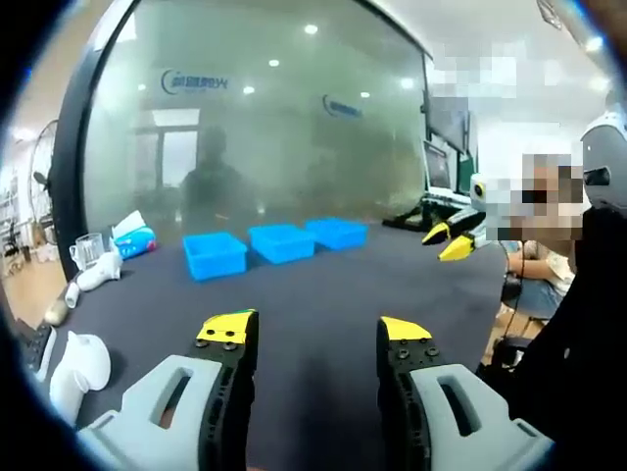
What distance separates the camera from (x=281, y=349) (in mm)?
206

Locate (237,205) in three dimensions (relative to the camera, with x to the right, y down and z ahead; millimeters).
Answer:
(-280, -83, 663)

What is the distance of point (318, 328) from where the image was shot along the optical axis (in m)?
0.248

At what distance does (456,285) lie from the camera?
0.338m

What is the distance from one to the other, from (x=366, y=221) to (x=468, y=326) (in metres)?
0.809

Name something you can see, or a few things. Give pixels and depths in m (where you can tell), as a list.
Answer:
- dark bench (323, 285): 0.366 m
- frosted glass wall (255, 118)

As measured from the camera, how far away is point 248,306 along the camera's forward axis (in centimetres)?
28.8

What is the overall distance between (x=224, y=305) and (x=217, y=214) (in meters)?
0.428

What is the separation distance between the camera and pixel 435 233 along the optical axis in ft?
1.068

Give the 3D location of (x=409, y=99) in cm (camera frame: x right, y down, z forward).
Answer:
(59.5, -87.4, 110.8)

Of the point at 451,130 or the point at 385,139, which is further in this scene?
the point at 385,139

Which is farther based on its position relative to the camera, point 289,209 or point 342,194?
point 342,194

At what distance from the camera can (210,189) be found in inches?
23.45

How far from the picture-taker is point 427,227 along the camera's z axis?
0.792 m

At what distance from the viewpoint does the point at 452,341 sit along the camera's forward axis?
0.641 ft

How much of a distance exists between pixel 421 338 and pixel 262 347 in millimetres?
192

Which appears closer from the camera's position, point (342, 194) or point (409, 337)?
point (409, 337)

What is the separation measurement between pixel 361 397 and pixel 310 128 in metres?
0.836
